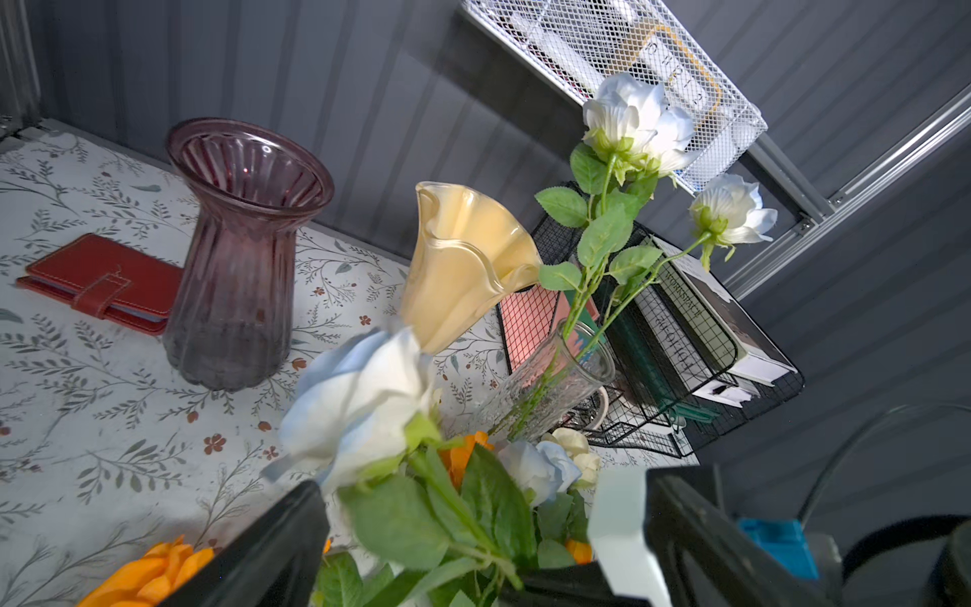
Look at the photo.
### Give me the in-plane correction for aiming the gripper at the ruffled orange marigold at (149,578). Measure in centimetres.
19.9 left, then 13.9 down

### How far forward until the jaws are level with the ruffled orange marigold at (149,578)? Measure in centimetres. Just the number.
4.9

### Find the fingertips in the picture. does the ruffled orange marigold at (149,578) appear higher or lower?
lower

